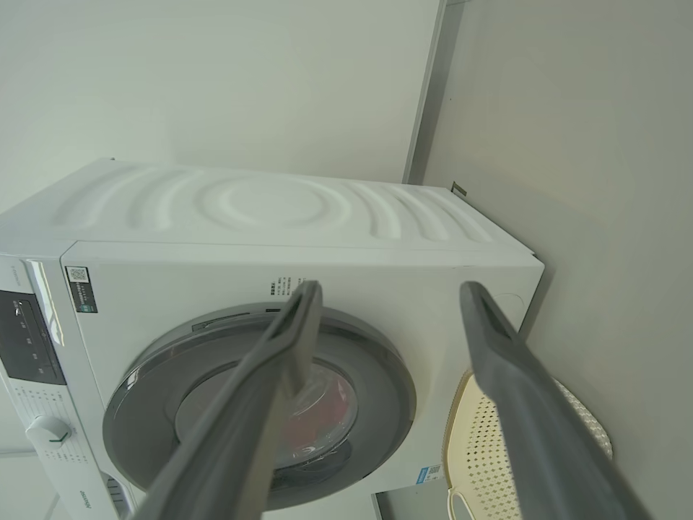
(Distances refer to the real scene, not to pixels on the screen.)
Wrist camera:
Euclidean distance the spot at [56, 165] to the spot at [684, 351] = 51 inches
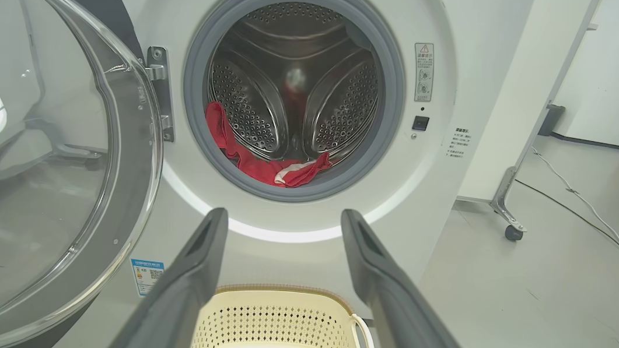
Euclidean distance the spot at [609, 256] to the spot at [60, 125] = 66 inches
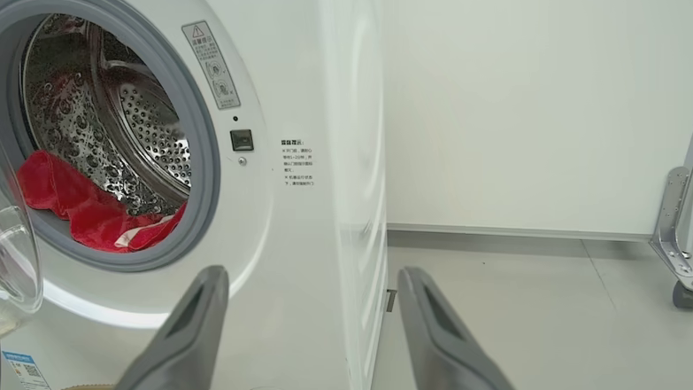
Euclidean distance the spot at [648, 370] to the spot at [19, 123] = 39 inches
